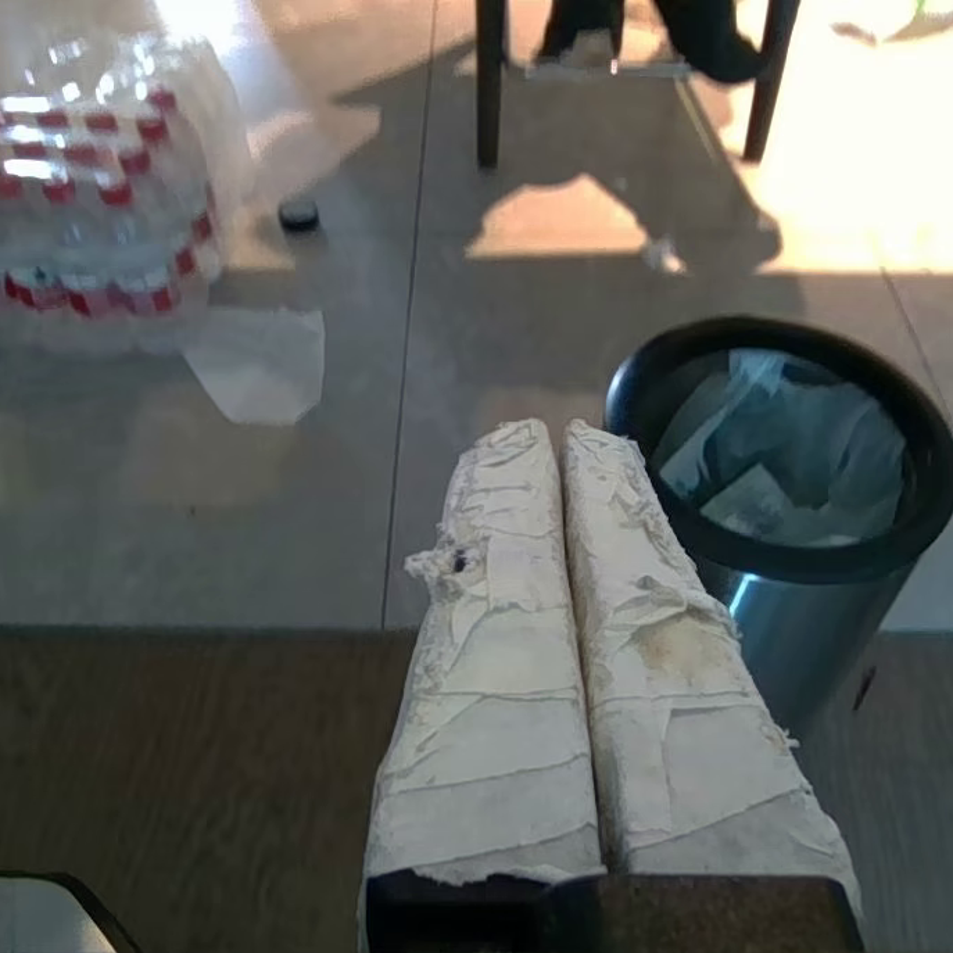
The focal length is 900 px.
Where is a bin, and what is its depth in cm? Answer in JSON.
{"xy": [802, 584], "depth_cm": 48.1}
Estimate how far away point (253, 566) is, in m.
0.886
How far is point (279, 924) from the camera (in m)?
0.688
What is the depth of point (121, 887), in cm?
70.6
